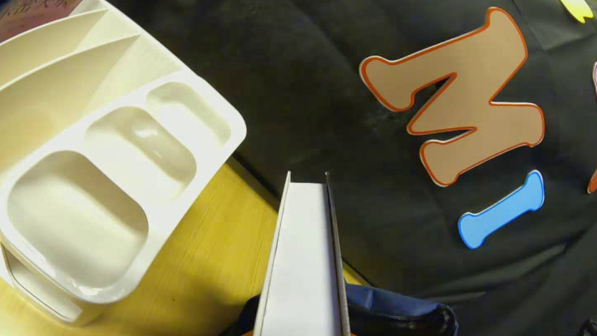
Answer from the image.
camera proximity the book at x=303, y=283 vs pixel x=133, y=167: the book at x=303, y=283
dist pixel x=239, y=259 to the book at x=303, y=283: 0.323 metres
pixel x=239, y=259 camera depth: 0.399 metres
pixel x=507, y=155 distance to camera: 0.414 metres
